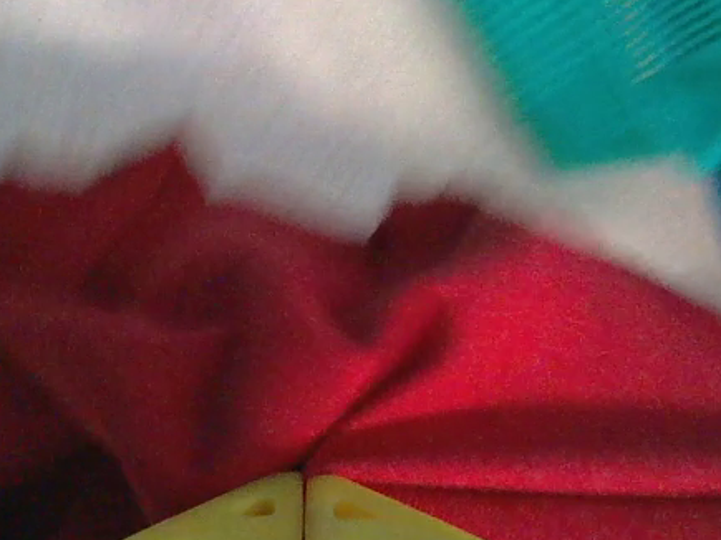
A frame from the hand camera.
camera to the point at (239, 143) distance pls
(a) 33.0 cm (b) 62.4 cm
a

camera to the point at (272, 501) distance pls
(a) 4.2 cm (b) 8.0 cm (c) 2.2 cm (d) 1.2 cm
b

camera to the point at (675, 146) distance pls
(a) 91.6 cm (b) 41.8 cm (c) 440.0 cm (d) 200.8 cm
b

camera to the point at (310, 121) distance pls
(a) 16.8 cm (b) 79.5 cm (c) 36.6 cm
c

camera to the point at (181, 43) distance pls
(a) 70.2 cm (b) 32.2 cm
b

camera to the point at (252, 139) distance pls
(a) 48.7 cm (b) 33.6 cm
b

